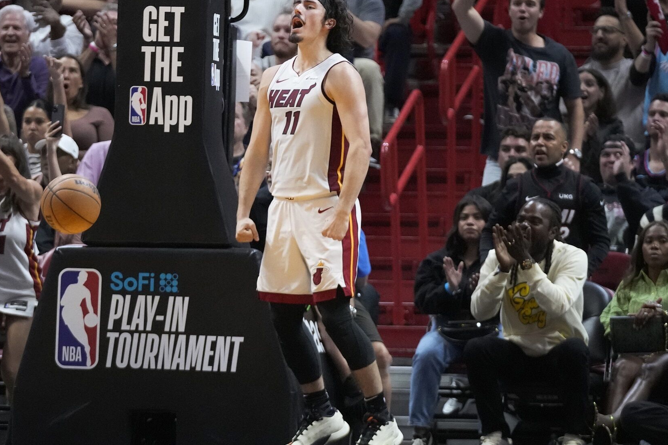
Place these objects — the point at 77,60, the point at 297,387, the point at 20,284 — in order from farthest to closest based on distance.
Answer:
the point at 77,60 → the point at 20,284 → the point at 297,387

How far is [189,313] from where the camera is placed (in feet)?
40.7

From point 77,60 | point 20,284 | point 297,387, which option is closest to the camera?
point 297,387

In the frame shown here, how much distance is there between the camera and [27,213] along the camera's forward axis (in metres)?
16.0

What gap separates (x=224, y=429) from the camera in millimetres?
12195

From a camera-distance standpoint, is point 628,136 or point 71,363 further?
point 628,136

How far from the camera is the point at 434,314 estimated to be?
52.0 ft

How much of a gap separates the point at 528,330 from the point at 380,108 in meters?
6.10

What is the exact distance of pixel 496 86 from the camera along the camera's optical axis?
19.1m

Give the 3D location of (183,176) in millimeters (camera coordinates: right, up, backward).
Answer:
(-783, 238, -12505)

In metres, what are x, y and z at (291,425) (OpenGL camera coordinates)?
(-0.21, -1.02, -12.06)

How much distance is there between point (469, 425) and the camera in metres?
15.3

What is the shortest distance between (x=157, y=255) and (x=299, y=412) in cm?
112

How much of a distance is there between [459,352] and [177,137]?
335 centimetres

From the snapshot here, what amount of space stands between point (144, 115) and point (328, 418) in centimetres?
205

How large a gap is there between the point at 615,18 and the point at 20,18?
5144 millimetres

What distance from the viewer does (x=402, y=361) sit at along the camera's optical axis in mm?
17065

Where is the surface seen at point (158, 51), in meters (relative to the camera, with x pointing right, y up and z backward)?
(-0.93, 0.90, -12.71)

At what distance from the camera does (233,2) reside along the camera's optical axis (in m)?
21.6

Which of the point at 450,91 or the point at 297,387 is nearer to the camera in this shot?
the point at 297,387

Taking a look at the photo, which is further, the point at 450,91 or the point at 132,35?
the point at 450,91

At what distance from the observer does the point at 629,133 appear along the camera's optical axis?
19.9 metres

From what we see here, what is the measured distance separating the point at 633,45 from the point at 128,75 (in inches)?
320
